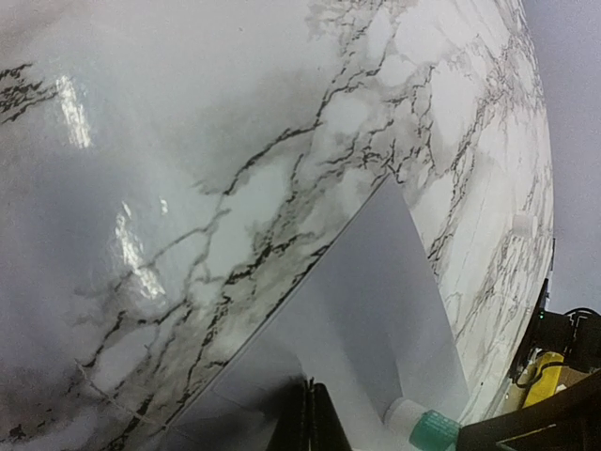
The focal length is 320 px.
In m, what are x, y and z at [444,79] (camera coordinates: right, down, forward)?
(0.071, -0.078, 0.140)

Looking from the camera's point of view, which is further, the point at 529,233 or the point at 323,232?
the point at 529,233

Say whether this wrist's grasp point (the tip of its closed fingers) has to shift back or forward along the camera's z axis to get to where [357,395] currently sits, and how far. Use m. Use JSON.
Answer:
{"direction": "forward", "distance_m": 0.023}

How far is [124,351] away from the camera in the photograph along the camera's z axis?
0.06 m

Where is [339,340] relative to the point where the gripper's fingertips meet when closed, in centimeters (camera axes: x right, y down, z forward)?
(1.0, -1.6, 1.2)

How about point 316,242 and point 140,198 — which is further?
point 316,242

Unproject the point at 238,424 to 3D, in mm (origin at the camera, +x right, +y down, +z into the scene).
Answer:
(-20, 57, 82)

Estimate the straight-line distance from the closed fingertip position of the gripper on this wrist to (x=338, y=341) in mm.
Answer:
22

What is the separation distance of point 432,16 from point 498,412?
484mm

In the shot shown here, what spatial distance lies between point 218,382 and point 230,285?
28 millimetres

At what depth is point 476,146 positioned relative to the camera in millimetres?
170

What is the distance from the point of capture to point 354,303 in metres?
0.11

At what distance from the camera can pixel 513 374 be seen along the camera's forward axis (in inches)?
13.80

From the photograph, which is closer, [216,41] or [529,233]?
[216,41]

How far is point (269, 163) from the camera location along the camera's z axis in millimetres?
81

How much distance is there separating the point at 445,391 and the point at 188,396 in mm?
177

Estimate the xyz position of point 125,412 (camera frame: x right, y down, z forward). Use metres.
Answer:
(-0.044, 0.044, 0.060)

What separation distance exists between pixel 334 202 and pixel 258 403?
0.07m

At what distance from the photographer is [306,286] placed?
94mm

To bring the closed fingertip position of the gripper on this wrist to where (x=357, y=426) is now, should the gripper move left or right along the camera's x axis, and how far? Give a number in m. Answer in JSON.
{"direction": "right", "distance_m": 0.021}

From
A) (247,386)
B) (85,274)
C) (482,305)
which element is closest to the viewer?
(85,274)

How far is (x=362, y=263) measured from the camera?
0.356 feet

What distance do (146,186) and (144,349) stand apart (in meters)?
0.04

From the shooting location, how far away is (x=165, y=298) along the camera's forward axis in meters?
0.07

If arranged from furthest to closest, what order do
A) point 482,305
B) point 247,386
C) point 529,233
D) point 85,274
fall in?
point 529,233
point 482,305
point 247,386
point 85,274

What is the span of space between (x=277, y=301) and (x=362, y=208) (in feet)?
0.14

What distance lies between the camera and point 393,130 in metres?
0.11
